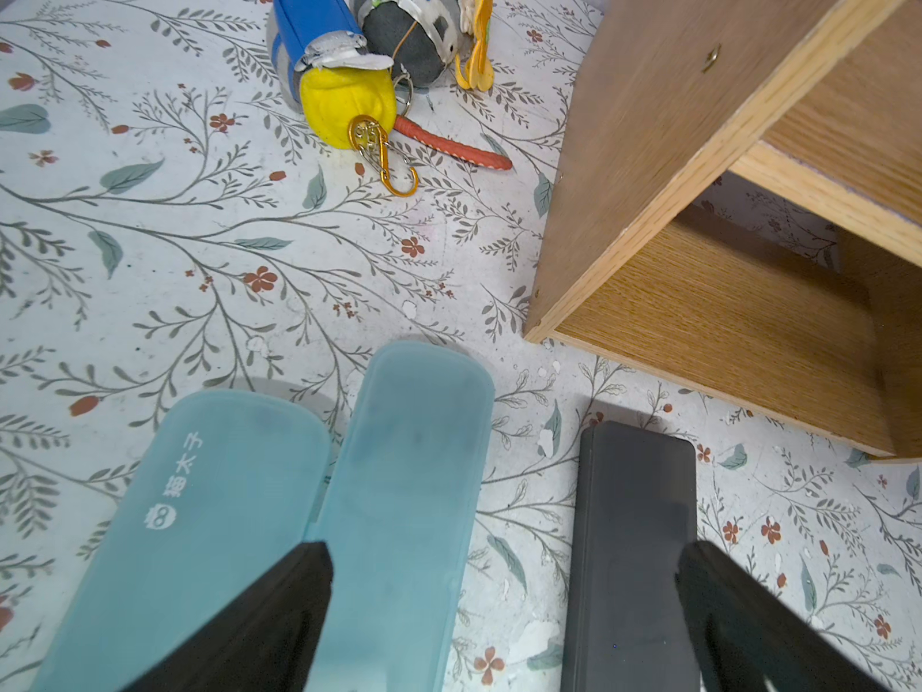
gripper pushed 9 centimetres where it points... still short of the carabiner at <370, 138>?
Yes.
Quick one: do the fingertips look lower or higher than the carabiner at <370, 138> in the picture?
In the picture, the fingertips appear lower than the carabiner at <370, 138>.
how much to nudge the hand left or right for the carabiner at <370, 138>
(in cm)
For the carabiner at <370, 138>: 9.0 centimetres to the left.
